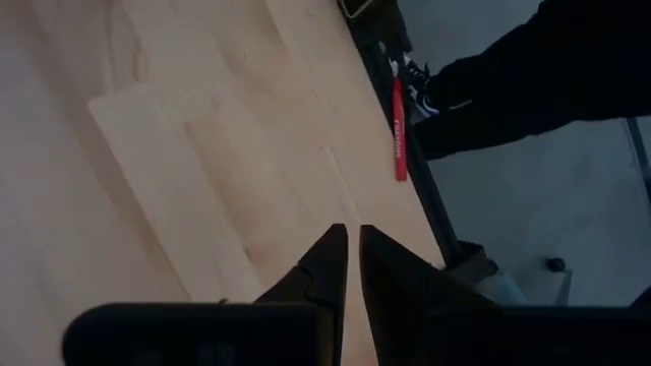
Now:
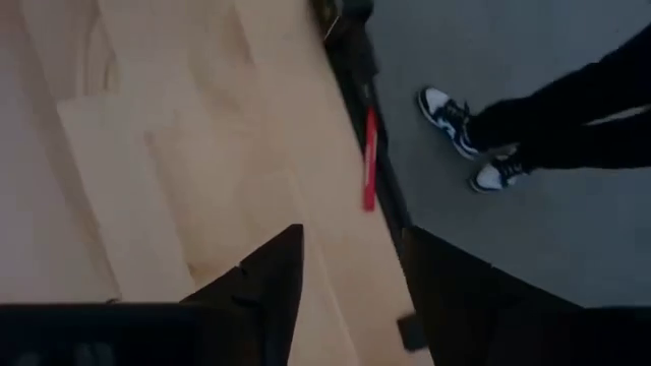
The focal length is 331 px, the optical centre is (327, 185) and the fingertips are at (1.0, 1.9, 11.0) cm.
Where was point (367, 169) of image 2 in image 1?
[397, 142]
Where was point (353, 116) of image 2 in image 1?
[378, 91]
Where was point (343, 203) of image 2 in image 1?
[379, 176]
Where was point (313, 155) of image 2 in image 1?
[348, 132]
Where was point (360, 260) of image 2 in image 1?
[398, 227]
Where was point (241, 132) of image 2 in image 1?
[278, 115]
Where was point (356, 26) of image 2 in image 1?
[386, 7]
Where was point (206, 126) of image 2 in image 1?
[244, 111]
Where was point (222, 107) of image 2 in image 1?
[257, 91]
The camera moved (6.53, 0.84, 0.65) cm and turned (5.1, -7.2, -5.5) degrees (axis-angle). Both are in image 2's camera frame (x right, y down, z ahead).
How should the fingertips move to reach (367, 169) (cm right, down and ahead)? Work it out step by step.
Match in image 1: (397, 142)
Lens distortion: small
Corrected for the turn = (397, 142) rotated by (-5.1, 7.2, 5.5) degrees = (444, 180)
Disparity in x = 444 - 367 = 77 px
Pixels from centre = 444 - 327 = 117 px
Depth = (focal length * move right - pixels from centre * move ahead) / disparity = (331 * 6.53 - 117 * 0.65) / 77 = (2161.43 - 76.05) / 77 = 2085.38 / 77 = 27.1 cm
Right of the camera = (x - centre x) * depth / focal length = (367 - 327) * 27.1 / 331 = 3.3 cm
Down from the camera = (y - centre y) * depth / focal length = (169 - 185) * 27.1 / 331 = -1.3 cm
Offset = (right, down, depth) - fingertips = (3.3, -1.3, 27.1) - (1.0, 1.9, 11.0) = (2.3, -3.2, 16.1) cm
Between the fingers? no
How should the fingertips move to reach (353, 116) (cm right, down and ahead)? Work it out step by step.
Match in image 1: (378, 91)
Lens distortion: small
Corrected for the turn = (378, 91) rotated by (-5.1, 7.2, 5.5) degrees = (428, 127)
Disparity in x = 428 - 353 = 75 px
Pixels from centre = 428 - 327 = 101 px
Depth = (focal length * move right - pixels from centre * move ahead) / disparity = (331 * 6.53 - 101 * 0.65) / 75 = (2161.43 - 65.65) / 75 = 2095.78 / 75 = 27.9 cm
Right of the camera = (x - centre x) * depth / focal length = (353 - 327) * 27.9 / 331 = 2.2 cm
Down from the camera = (y - centre y) * depth / focal length = (116 - 185) * 27.9 / 331 = -5.8 cm
Offset = (right, down, depth) - fingertips = (2.2, -5.8, 27.9) - (1.0, 1.9, 11.0) = (1.2, -7.7, 16.9) cm
Between the fingers? no
